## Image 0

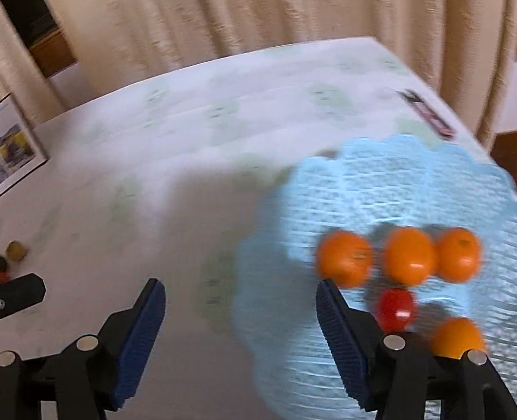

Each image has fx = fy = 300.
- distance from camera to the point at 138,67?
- The point at 138,67 sits about 25.6 inches away.
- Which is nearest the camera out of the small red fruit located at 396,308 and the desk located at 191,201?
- The small red fruit is the nearer one.
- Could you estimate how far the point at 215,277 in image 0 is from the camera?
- It's about 9.0 inches away.
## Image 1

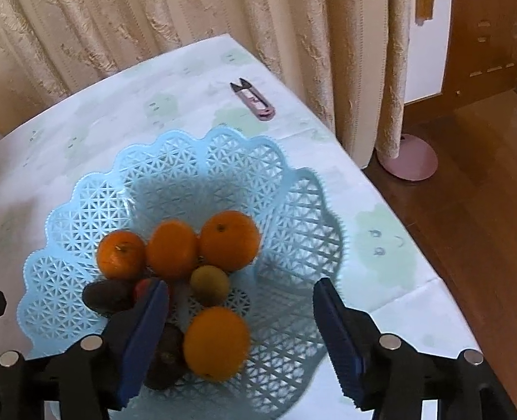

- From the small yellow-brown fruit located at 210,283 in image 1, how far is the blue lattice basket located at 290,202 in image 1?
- approx 2.8 inches
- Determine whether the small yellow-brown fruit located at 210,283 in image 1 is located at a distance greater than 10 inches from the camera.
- no
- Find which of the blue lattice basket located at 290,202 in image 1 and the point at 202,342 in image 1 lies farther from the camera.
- That would be the blue lattice basket located at 290,202 in image 1.
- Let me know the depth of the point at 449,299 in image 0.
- It's 6.8 inches away.
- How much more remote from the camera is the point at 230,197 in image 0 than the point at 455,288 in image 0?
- It's 4.0 inches farther away.
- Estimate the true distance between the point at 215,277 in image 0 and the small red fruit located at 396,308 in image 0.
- Roughly 5.3 inches in a straight line.
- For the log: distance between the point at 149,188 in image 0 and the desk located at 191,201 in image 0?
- Around 2.4 inches.
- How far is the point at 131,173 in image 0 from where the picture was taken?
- 13.1 inches, roughly.
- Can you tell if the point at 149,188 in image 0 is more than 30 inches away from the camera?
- no
